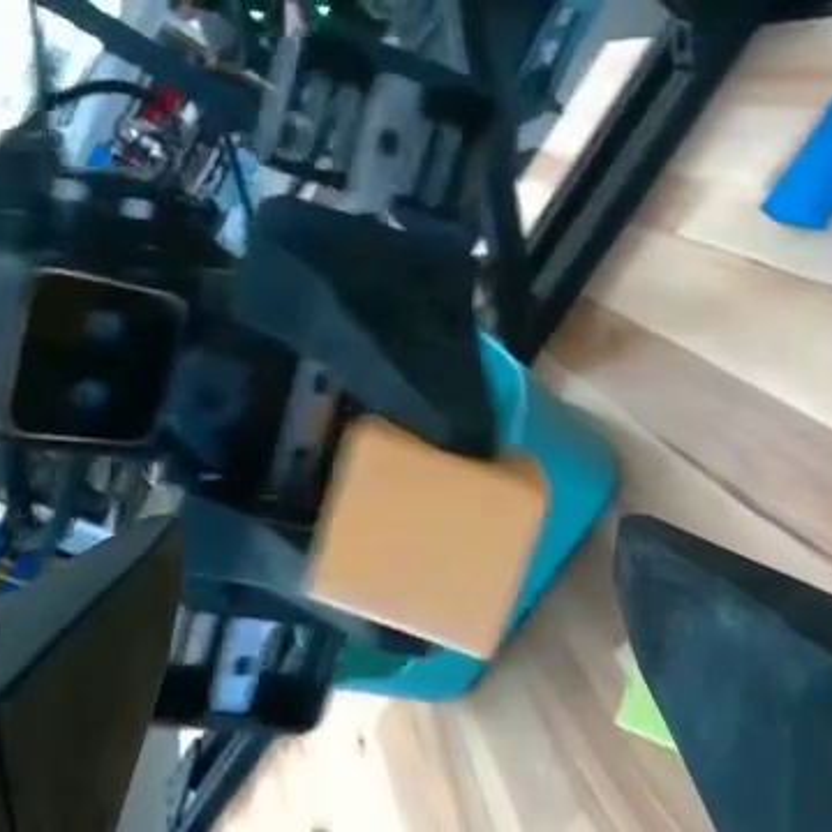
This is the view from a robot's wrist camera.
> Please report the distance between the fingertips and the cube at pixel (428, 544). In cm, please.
0.5 centimetres.
